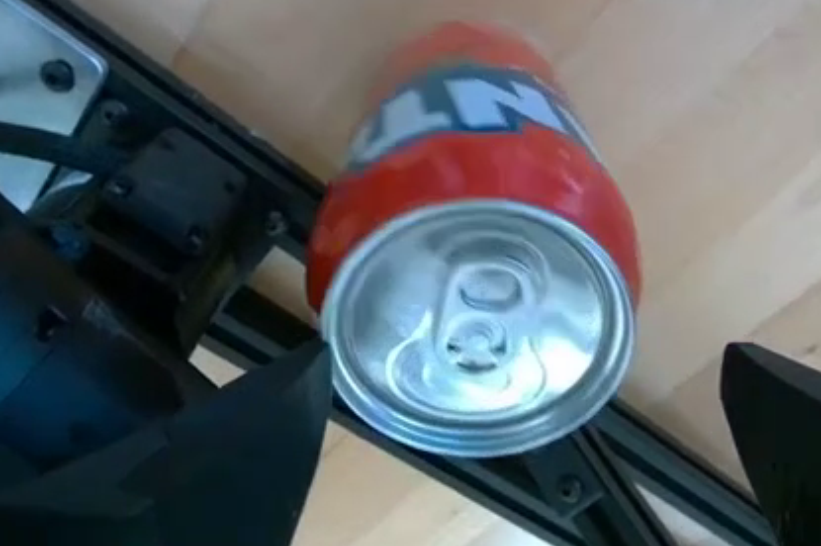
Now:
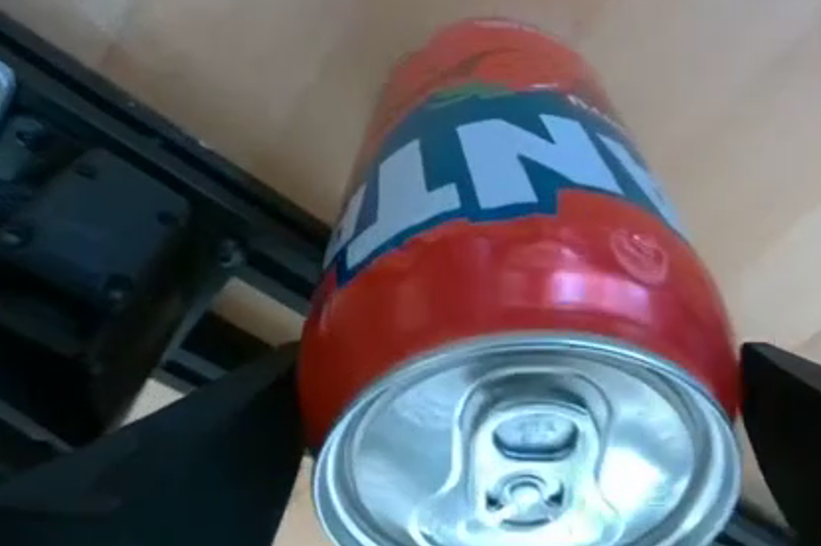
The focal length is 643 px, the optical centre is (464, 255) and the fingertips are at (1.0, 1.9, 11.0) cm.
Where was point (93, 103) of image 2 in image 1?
[168, 93]
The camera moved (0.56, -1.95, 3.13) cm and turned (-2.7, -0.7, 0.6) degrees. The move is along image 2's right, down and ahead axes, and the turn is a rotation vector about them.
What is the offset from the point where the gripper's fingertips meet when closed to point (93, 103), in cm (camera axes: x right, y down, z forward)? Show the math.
Same point in image 1: (168, 93)
Lens distortion: small
Without the rotation = (168, 93) rotated by (2.7, 0.7, -0.6) degrees = (172, 64)
Shift in x = 172 - 93 = 79 px
Pixels from centre = 172 - 464 = -292 px
Depth = (focal length · move right - pixels from centre · move ahead) / shift = (643 · 0.56 - (-292) · 3.13) / 79 = (360.08 - (-913.96)) / 79 = 1274.04 / 79 = 16.1 cm
Right of the camera = (x - centre x) · depth / focal length = (93 - 464) · 16.1 / 643 = -9.3 cm
Down from the camera = (y - centre y) · depth / focal length = (103 - 255) · 16.1 / 643 = -3.8 cm
From the fingertips = (right, down, depth) - fingertips = (-9.3, -3.8, 16.1) - (1.0, 1.9, 11.0) = (-10.3, -5.7, 5.1) cm
Between the fingers? no
